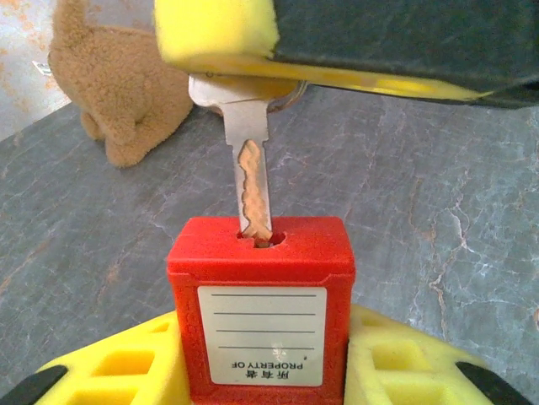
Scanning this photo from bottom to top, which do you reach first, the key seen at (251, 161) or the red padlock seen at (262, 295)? the red padlock
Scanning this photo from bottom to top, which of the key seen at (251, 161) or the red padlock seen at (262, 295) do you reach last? the key
